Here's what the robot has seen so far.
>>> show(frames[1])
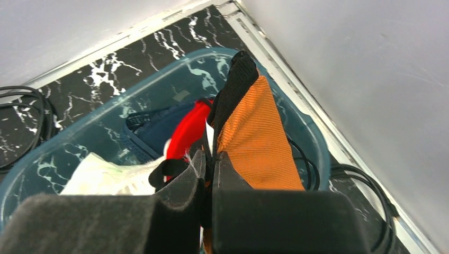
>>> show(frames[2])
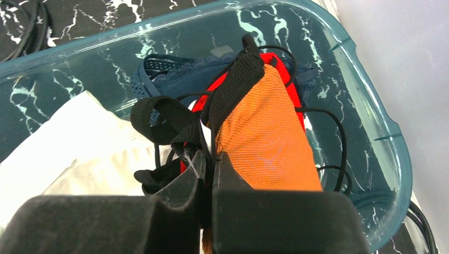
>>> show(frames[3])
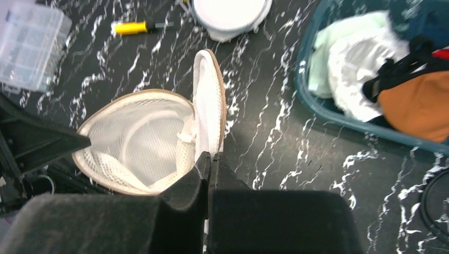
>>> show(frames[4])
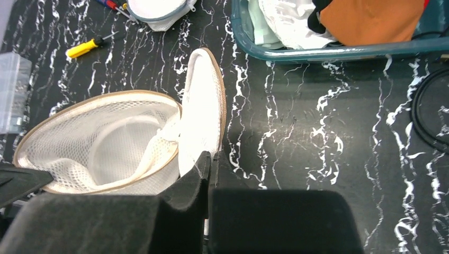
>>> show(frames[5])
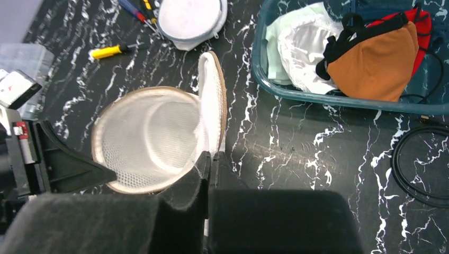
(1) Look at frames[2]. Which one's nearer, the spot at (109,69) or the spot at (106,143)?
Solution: The nearer one is the spot at (106,143).
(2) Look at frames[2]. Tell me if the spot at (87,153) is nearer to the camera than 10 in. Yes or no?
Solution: yes
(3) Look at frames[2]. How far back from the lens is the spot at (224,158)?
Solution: The spot at (224,158) sits about 5.0 in away.
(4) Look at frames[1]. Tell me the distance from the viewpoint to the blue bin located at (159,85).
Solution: The blue bin located at (159,85) sits about 12.0 in away.
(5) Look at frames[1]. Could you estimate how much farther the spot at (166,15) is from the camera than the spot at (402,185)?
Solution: It's 3.7 in deeper.
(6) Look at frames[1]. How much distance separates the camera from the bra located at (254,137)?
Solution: Close to 5.9 in.
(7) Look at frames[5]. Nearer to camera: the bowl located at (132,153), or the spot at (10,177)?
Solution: That would be the spot at (10,177).
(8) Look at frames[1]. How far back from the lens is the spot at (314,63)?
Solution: Maybe 14.9 in.
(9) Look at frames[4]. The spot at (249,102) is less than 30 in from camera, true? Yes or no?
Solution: yes
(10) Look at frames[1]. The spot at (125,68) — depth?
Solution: About 15.6 in from the camera.
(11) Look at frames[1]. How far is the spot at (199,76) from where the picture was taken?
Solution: 15.0 in.
